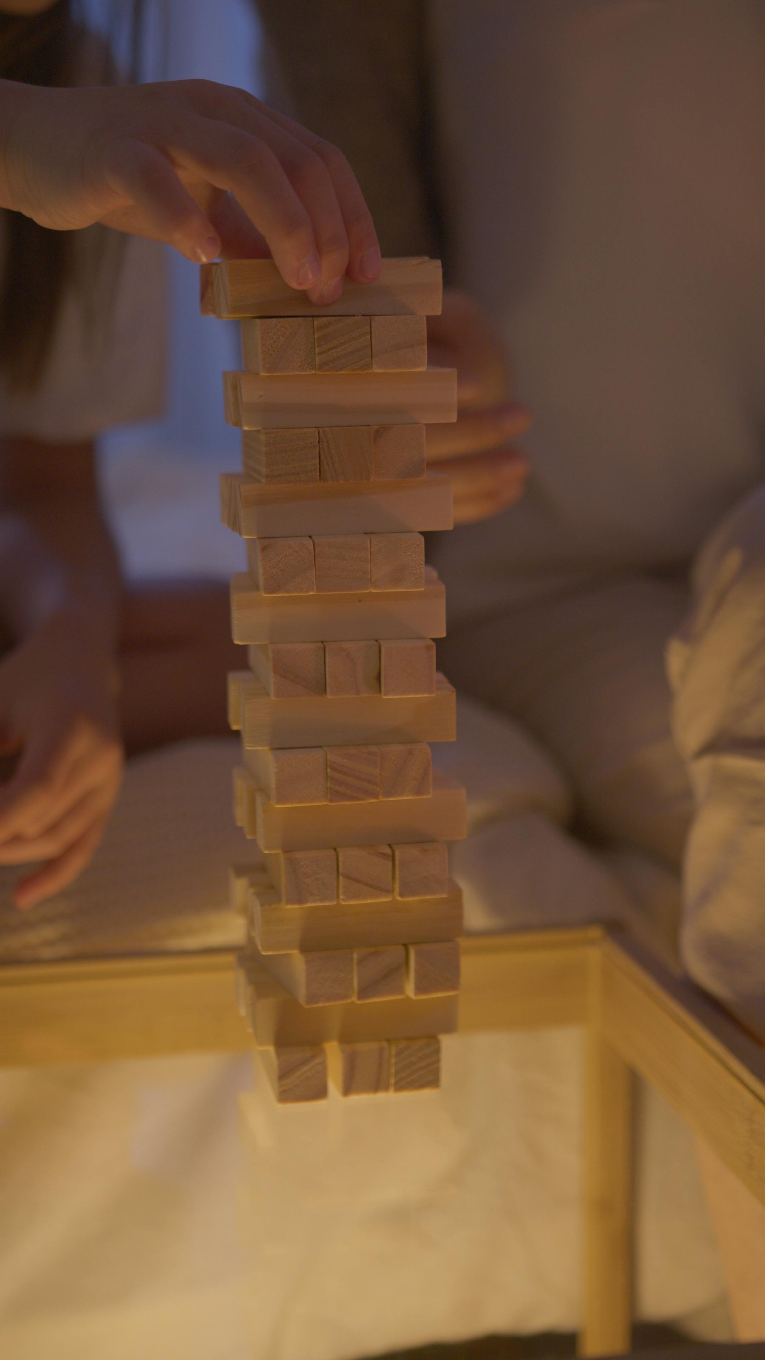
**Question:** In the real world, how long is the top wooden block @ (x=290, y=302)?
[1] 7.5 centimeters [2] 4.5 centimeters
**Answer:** 1

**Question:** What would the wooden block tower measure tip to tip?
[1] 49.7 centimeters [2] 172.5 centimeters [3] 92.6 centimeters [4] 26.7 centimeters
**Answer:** 4

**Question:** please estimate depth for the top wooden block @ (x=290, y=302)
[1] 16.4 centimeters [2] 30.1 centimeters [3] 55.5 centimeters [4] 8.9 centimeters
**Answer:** 3

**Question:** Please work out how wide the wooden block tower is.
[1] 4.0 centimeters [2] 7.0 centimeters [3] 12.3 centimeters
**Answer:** 2

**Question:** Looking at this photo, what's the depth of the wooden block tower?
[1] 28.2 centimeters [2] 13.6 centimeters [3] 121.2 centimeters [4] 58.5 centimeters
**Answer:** 4

